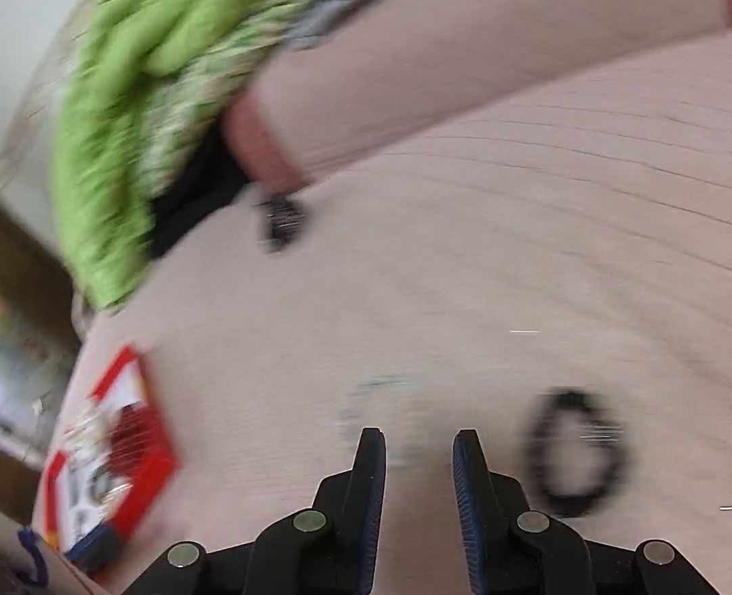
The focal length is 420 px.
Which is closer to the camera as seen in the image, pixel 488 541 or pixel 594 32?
pixel 488 541

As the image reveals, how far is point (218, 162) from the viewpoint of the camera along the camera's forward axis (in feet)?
2.075

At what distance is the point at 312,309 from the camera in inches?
13.62

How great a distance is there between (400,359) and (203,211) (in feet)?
1.756

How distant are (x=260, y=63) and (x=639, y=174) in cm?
49.6

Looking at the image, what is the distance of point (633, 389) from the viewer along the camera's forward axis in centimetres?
16.4

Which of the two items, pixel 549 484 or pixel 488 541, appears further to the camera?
pixel 549 484

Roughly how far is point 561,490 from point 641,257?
0.463ft

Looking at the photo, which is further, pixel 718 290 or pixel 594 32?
pixel 594 32

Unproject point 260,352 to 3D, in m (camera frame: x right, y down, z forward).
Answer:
(-0.092, 0.046, 0.351)

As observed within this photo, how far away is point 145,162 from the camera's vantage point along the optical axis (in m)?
0.627

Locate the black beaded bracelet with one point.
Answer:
(579, 452)

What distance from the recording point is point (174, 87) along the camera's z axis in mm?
564

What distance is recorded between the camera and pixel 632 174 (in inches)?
9.53

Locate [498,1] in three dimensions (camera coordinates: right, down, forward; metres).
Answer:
(0.138, -0.348, 0.375)

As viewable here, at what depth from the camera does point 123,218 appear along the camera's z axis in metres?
0.662

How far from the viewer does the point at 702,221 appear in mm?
189

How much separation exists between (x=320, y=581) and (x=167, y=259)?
0.716m
